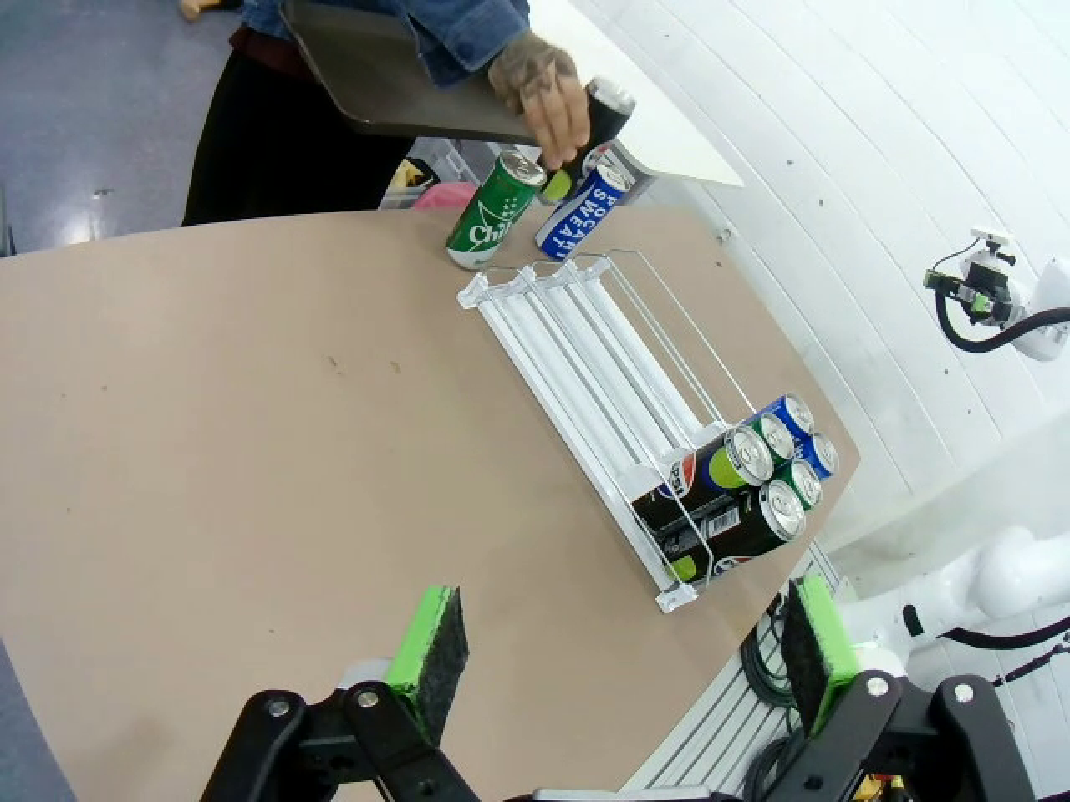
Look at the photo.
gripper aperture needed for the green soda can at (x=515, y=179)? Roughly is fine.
45 mm
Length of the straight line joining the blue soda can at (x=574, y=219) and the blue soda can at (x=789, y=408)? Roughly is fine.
331 mm
